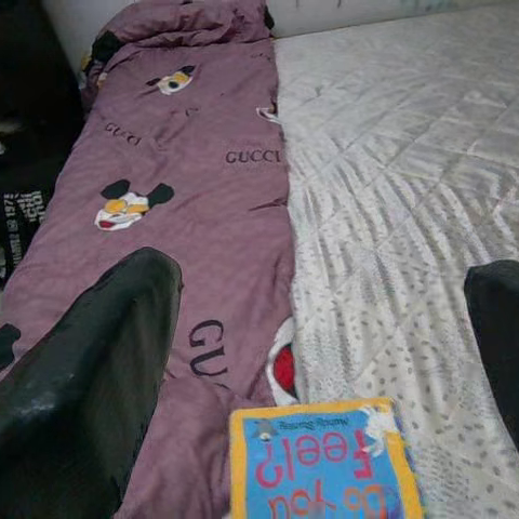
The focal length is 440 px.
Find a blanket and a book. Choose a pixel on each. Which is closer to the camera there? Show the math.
Blanket: pixel (184, 195), depth: about 73.6 cm
Book: pixel (318, 466), depth: about 39.8 cm
Depths: 39.8 < 73.6
Closer to the camera: book
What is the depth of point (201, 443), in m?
0.397
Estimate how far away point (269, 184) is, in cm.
73.2
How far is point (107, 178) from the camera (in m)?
0.803
